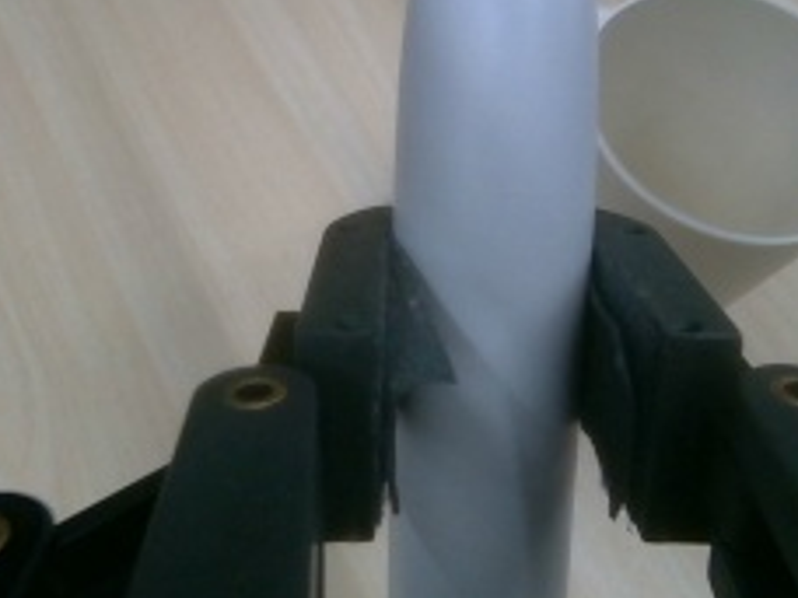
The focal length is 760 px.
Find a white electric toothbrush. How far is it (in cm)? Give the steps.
Position in the image: (495, 148)
Opposite edges: (393, 212), (592, 221)
Size in pixels = sqrt((592 - 393)**2 + (221 - 212)**2) = 199 px
True size ~ 2.4 cm
Distance from the camera = focal length * true size / size in pixels = 760 * 2.4 / 199 = 9.2 cm
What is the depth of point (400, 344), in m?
0.087
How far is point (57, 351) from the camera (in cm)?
24.2
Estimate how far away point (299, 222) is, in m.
0.268
